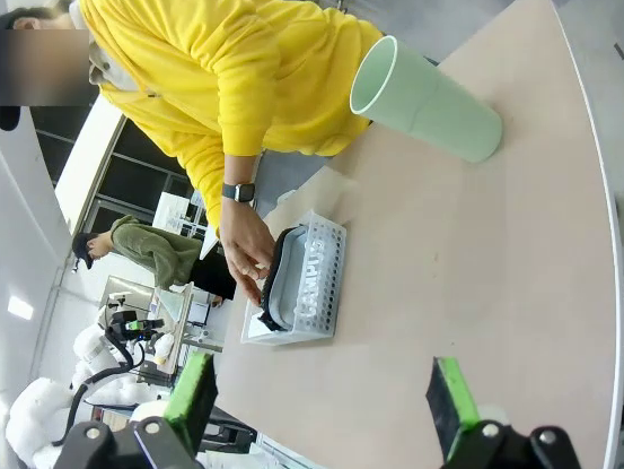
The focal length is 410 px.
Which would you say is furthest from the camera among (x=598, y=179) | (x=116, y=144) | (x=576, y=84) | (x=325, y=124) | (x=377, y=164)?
(x=116, y=144)

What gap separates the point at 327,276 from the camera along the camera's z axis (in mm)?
661

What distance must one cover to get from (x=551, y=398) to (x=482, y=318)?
0.380 feet

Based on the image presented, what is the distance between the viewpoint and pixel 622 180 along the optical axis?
3.214ft

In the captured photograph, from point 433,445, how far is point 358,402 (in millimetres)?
161

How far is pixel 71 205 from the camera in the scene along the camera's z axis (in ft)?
18.98

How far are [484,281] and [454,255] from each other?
0.06 m

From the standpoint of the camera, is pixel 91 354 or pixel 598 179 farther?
pixel 91 354

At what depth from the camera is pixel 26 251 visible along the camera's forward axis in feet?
12.23

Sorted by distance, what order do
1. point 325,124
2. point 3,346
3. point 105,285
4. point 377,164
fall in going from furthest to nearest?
point 105,285
point 3,346
point 325,124
point 377,164

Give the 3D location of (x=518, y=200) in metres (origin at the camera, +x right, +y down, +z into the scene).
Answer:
(0.206, -0.034, 0.368)

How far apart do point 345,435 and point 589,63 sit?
4.862 ft

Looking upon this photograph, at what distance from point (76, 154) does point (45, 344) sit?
3.11 metres

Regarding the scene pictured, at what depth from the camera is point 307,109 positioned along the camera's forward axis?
2.515 ft

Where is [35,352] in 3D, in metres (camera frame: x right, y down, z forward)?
(-4.037, 1.720, 4.794)

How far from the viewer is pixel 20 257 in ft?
11.67

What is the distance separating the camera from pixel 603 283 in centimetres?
25.7

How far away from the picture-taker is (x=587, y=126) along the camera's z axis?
0.30 metres

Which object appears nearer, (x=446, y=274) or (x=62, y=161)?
(x=446, y=274)

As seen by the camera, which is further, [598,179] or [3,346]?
[3,346]

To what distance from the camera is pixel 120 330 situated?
3.573 feet

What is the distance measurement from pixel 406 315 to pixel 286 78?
484 mm

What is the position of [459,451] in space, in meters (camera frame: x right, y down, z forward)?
(0.037, 0.053, 0.085)
